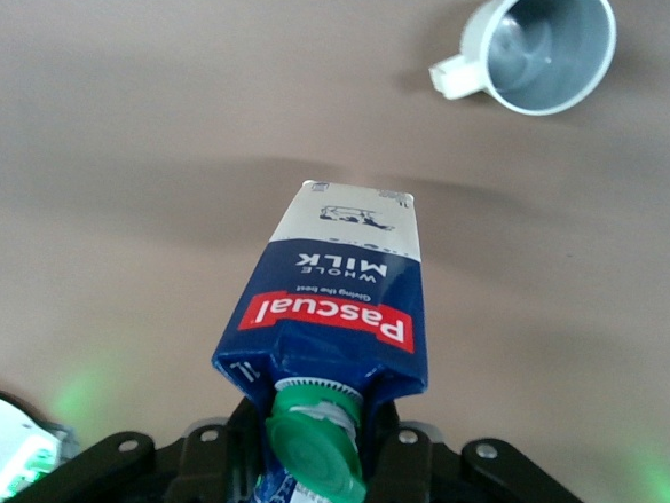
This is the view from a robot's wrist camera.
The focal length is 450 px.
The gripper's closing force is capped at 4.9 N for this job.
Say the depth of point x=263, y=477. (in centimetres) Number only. 14
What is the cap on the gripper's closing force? 4.9 N
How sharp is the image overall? It is a little soft and grainy, but the large printed text is still readable.
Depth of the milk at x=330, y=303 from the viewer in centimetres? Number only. 15
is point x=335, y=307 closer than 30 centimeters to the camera Yes.
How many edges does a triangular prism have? Nine edges
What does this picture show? A black gripper is at a blue and white Pascual whole milk carton with a green cap, with a white mug nearby on a plain beige surface.
